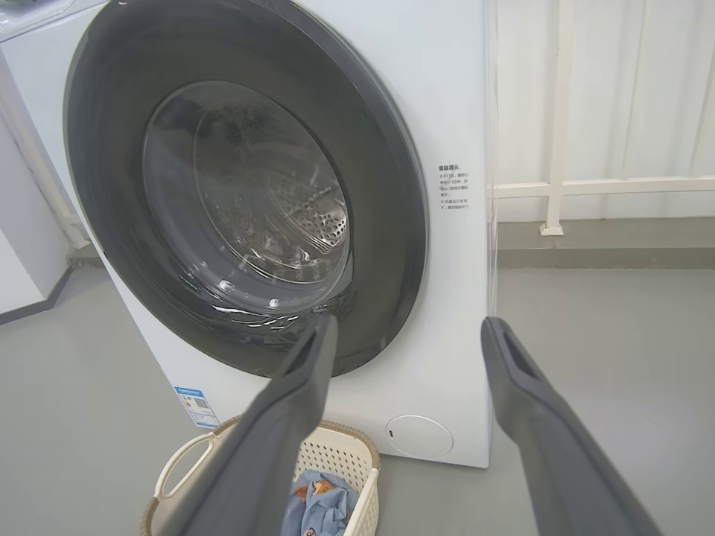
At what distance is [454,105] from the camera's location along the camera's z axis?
0.317 metres

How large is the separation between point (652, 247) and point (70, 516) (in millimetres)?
1450

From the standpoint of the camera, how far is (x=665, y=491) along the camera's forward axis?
0.460m

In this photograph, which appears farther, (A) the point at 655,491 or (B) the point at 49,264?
(B) the point at 49,264

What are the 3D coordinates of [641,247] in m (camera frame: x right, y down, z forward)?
(0.823, -0.059, 0.967)

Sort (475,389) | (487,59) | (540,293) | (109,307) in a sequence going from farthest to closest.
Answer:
1. (109,307)
2. (540,293)
3. (475,389)
4. (487,59)

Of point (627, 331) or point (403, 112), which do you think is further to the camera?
point (627, 331)

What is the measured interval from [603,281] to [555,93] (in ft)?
1.765

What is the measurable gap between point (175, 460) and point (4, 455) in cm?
57.2

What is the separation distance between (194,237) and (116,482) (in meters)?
0.495

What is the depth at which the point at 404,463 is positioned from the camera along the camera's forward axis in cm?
59.3

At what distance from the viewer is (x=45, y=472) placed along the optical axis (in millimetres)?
732

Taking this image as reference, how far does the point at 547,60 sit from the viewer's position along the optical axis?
91.7 centimetres

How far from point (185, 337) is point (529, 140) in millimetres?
1012

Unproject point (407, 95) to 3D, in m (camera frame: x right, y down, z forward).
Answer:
(0.046, -0.157, 0.329)

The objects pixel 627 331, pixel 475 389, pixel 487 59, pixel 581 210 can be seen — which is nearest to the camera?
pixel 487 59

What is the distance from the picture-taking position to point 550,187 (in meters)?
1.039

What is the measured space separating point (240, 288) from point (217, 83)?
26.5 cm

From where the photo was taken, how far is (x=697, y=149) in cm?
88.0

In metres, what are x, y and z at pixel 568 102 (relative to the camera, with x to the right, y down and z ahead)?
(0.595, -0.470, 0.963)

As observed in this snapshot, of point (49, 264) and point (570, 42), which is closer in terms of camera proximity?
point (570, 42)

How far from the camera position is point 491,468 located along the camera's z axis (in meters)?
0.550

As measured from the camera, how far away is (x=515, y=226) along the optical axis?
1202 mm
